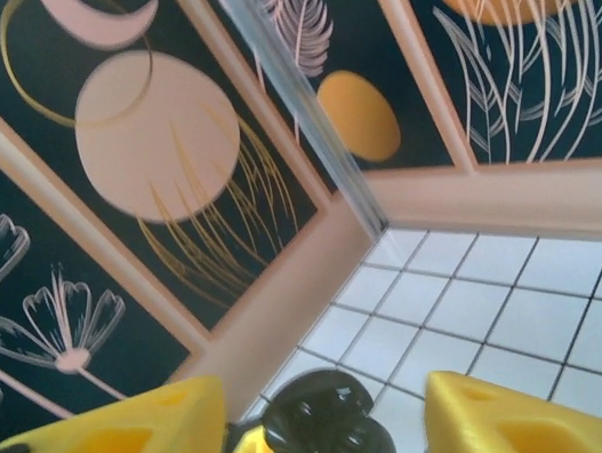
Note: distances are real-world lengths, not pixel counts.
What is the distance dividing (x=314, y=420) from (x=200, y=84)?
0.65 meters

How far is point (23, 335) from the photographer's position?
593 mm

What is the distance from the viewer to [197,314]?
74.1 cm

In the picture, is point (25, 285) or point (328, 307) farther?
point (328, 307)

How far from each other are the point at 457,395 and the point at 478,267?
0.66 metres

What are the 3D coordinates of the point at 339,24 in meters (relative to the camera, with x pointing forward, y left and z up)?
(0.674, -0.059, 0.302)

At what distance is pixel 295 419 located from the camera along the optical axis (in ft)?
0.59

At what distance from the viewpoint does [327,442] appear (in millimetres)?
172

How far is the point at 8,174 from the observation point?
0.58 metres

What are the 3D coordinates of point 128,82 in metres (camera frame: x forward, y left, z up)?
(0.661, 0.250, 0.208)

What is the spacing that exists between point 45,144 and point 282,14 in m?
0.41

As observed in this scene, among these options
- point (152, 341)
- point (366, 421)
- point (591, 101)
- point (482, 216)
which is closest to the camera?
point (366, 421)

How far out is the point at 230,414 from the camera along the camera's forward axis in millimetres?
767

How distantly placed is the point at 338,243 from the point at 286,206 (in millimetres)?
147

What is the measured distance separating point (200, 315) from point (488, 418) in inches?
28.03

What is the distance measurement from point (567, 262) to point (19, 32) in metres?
0.78

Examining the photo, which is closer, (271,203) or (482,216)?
(482,216)

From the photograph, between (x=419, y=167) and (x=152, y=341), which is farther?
(x=419, y=167)

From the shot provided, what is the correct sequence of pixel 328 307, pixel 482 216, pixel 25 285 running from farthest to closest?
1. pixel 328 307
2. pixel 482 216
3. pixel 25 285

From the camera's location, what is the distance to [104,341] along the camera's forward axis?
0.66m

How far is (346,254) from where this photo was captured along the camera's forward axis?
36.58 inches

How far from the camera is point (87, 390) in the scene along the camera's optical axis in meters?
0.64

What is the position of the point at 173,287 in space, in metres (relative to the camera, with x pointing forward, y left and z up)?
(0.716, 0.201, -0.096)
